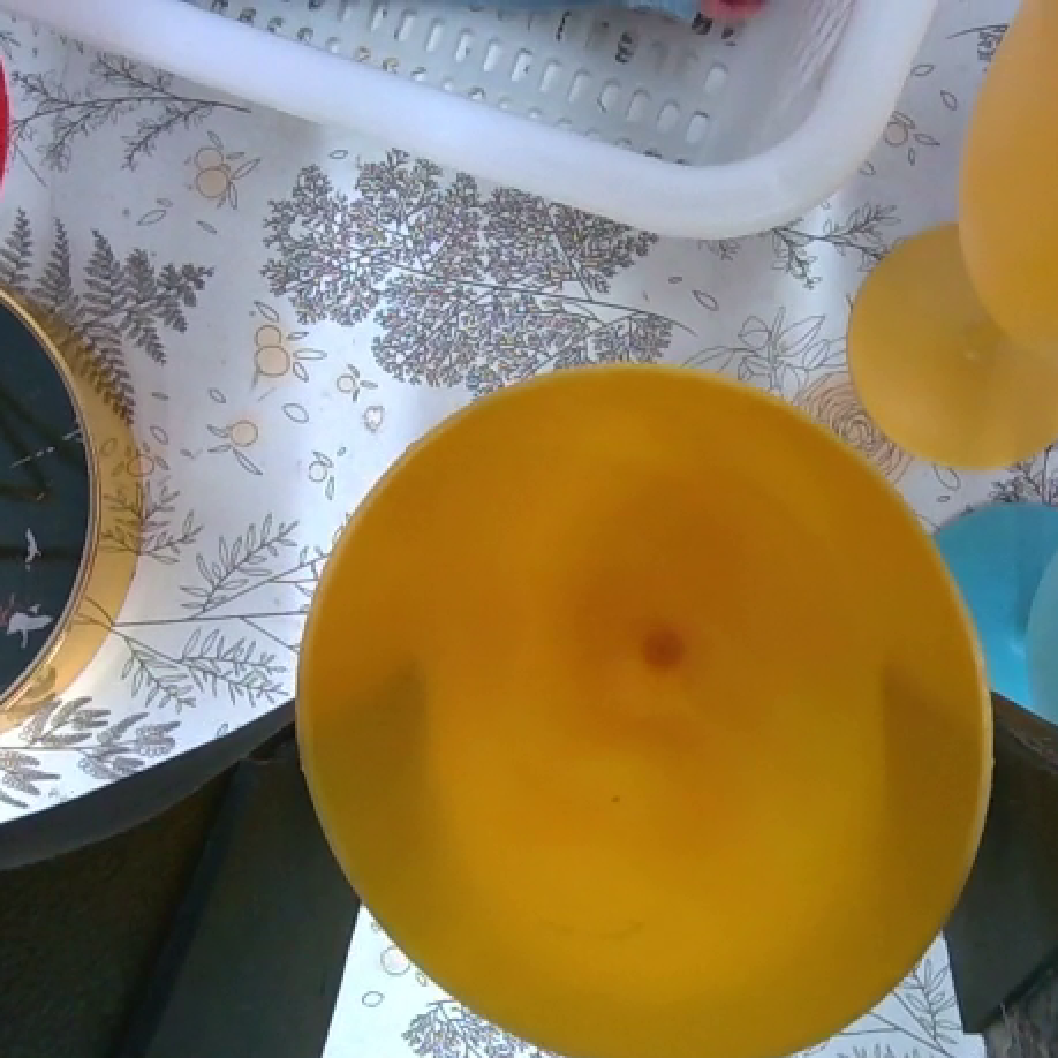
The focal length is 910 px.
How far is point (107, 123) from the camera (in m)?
0.282
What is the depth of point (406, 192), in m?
0.278
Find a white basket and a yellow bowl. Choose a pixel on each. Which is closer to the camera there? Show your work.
White basket: at (658, 125), depth: about 27.1 cm
Yellow bowl: at (641, 697), depth: about 15.1 cm
Comparison: 15.1 < 27.1
Closer to the camera: yellow bowl
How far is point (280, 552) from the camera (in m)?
0.277
